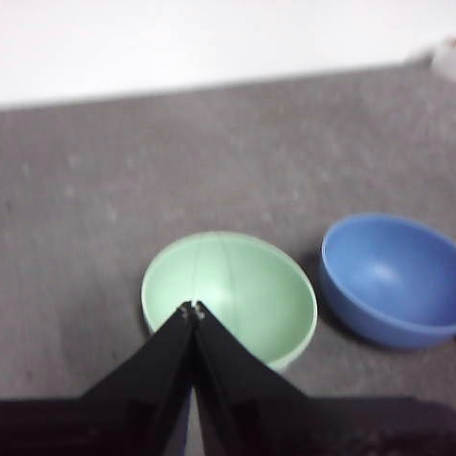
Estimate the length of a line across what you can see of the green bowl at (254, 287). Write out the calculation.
Real size ≈ 14.9 cm
Opposite edges: (148, 268), (315, 319)
Size in the image = sqrt((315 - 148)^2 + (319 - 268)^2) = 175 px
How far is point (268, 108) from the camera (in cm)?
79.9
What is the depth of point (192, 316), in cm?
11.8
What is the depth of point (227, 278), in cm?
44.2
